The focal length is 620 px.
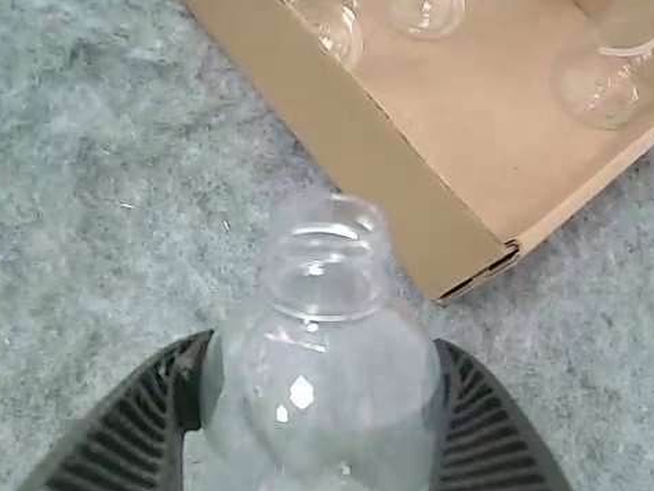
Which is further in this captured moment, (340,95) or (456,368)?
(340,95)

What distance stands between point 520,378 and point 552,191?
0.077m

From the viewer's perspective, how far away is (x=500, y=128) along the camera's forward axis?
0.826 feet

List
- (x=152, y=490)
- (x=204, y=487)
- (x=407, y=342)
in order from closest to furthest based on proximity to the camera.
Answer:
1. (x=152, y=490)
2. (x=407, y=342)
3. (x=204, y=487)

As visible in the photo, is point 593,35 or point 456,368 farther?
point 593,35

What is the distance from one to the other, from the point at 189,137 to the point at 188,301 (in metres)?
0.059

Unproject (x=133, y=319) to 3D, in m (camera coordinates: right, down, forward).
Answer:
(-0.060, 0.023, 0.190)

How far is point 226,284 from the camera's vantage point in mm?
201

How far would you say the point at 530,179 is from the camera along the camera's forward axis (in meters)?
0.247

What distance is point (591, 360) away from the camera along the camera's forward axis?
0.226 meters

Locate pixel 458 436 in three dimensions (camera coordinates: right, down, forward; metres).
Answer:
(0.021, 0.031, 0.101)

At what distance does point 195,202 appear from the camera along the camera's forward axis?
0.685 ft

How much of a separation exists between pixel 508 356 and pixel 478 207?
0.056m

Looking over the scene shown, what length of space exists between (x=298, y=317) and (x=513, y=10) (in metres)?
0.217

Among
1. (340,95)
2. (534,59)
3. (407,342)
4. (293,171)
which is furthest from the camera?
(534,59)

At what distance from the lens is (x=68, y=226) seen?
19.5 cm

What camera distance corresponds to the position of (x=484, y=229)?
16.8 centimetres

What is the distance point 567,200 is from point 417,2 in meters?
0.126

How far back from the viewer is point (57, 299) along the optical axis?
0.611 ft

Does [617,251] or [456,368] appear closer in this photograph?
[456,368]

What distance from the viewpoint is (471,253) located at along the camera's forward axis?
0.589 ft

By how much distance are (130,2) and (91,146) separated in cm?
6.2

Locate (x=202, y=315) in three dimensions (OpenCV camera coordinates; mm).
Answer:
(-40, 22, 196)
